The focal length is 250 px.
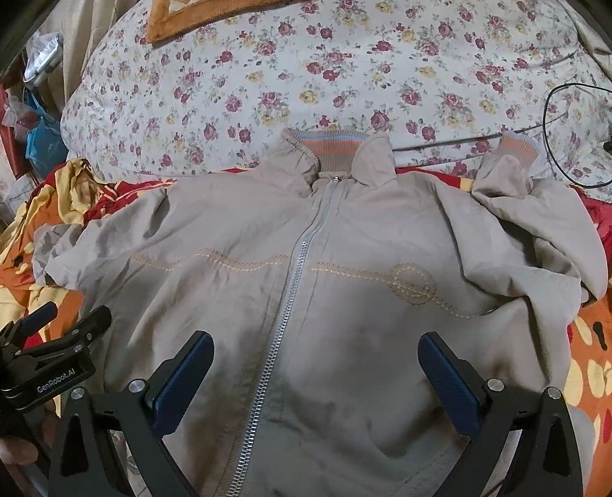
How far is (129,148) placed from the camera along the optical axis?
15.52 inches

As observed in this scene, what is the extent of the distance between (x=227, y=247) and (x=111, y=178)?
1.587 feet

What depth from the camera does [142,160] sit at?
394mm

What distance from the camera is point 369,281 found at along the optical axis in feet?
0.550

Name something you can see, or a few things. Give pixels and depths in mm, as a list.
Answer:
- beige jacket (310, 292): 166 mm
- floral pillow (310, 79): 292 mm

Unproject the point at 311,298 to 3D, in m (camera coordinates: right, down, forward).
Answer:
(0.004, 0.033, 0.163)

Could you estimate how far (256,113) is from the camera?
12.55 inches

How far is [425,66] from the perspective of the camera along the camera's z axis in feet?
0.833

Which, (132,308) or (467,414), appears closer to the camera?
(467,414)

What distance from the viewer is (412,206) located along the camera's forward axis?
227mm

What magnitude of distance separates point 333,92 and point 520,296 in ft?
1.047

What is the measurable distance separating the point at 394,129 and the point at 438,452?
1.101ft

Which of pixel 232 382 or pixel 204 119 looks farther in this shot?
pixel 204 119

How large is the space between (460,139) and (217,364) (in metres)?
0.367

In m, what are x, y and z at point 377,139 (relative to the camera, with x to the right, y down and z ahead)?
(0.080, -0.126, 0.255)

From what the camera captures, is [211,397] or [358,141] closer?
[211,397]

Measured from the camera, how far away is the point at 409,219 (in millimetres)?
213

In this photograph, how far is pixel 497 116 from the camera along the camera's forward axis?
0.234m
